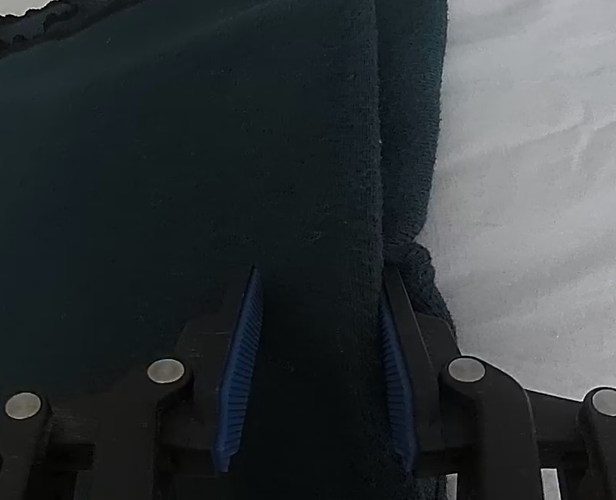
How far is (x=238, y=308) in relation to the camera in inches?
3.93

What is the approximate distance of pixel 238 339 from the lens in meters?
0.091

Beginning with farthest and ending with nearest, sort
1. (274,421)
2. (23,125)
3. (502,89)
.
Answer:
(23,125), (502,89), (274,421)

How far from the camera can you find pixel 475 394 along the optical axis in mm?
75

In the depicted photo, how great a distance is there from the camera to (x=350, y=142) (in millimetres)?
137

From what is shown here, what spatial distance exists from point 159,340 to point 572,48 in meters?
0.182

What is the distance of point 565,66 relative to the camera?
0.511 feet

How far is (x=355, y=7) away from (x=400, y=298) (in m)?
0.115

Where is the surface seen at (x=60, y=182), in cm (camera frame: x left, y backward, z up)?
(9.6, -16.8, 2.3)

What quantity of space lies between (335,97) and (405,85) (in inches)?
1.09

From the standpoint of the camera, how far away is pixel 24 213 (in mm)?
167

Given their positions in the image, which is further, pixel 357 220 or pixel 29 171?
pixel 29 171

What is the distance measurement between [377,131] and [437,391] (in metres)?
0.084

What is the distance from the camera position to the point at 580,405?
0.073 m

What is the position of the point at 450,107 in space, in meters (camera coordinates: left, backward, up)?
(-0.051, -0.162, 0.050)

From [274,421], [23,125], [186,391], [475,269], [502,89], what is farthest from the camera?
[23,125]

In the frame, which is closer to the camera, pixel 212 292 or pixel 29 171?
pixel 212 292

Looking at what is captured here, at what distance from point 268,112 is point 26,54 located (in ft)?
0.616

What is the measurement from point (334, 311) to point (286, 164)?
0.158 ft

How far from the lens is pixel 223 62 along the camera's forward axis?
167mm

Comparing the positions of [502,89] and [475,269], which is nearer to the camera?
[475,269]

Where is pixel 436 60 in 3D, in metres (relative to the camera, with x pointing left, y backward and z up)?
(-0.046, -0.159, 0.067)

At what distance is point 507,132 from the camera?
0.151 metres
